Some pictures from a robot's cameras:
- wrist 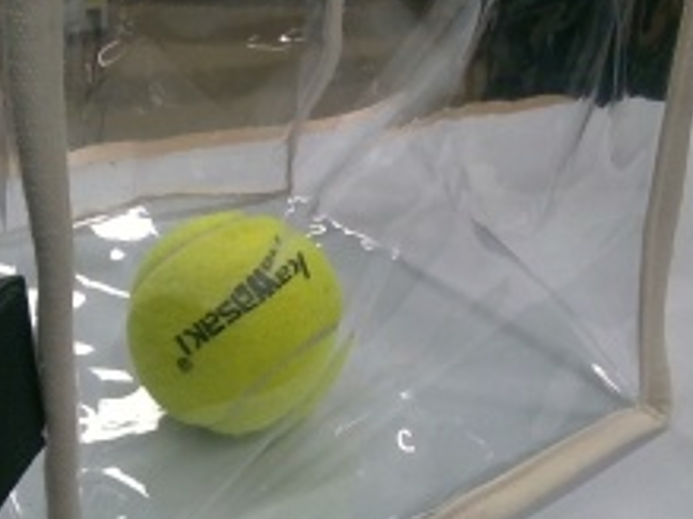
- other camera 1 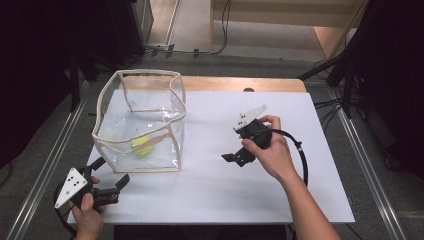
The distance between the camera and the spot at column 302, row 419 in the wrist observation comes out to 9 inches.
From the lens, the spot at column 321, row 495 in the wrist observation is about 8 inches away.
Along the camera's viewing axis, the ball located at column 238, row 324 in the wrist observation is 7 inches out.
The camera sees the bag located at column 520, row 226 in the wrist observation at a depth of 16 inches.
